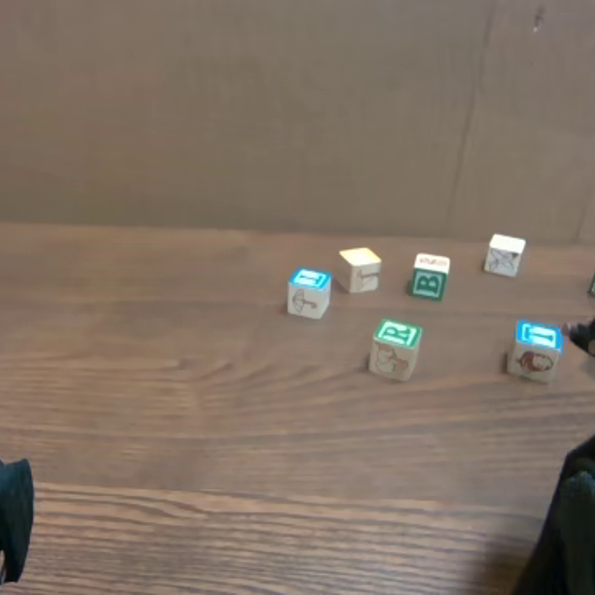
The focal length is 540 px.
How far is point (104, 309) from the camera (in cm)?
46.8
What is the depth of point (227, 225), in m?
0.660
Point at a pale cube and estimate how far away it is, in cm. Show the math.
Position in the image: (311, 281)
Edges: (305, 315), (313, 270)
Size in the image = √((313 − 305)² + (315 − 270)²) = 46 px
Physical size ≈ 3.9 cm
Distance from the camera = focal length × physical size / size in the image = 540 × 3.9 / 46 = 45.8 cm
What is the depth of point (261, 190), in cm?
63.0
